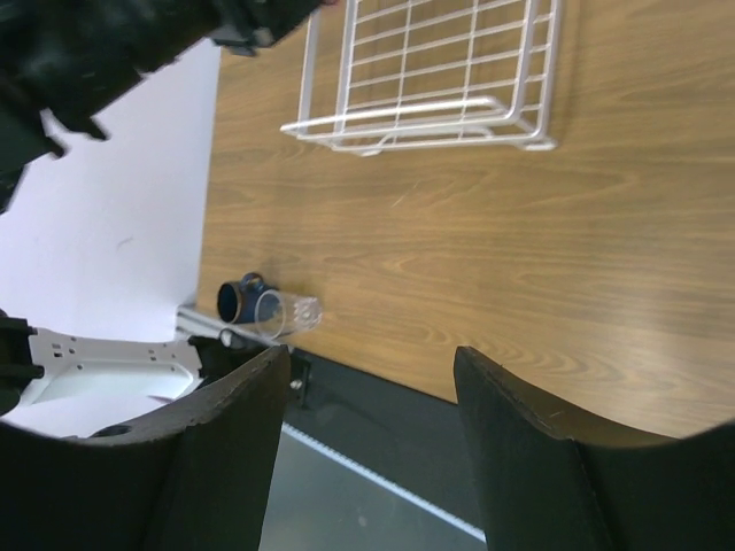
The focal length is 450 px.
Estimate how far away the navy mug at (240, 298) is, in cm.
67.1
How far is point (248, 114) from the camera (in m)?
0.756
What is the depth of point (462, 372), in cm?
13.6
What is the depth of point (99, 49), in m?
0.233
